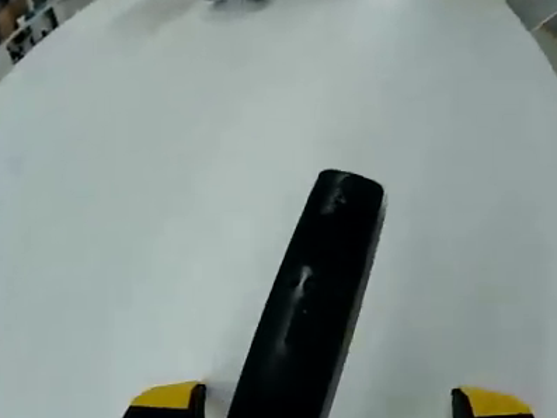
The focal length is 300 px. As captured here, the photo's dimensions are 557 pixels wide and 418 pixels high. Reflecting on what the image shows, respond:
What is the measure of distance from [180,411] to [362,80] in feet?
0.82

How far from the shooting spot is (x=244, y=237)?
158mm

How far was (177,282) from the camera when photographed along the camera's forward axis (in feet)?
0.49

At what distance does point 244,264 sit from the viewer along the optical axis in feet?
0.49

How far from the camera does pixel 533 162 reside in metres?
0.17

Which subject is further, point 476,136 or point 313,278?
point 476,136

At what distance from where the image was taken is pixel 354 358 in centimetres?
12.1

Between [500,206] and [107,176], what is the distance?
275 mm

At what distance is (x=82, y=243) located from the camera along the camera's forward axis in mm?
167

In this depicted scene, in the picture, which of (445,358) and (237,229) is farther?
(237,229)

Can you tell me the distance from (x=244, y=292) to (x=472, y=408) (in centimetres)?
11.3

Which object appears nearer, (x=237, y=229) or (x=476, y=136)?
(x=237, y=229)

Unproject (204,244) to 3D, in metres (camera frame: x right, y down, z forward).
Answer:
(-0.041, 0.019, 0.158)

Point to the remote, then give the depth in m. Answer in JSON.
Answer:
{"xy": [305, 320], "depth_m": 0.121}

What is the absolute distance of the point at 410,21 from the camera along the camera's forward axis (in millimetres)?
303

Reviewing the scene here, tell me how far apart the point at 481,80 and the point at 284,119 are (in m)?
0.21

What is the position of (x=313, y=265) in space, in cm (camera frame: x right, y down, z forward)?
(1.6, 2.6, 13.3)

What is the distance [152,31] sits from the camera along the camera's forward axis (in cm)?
32.8
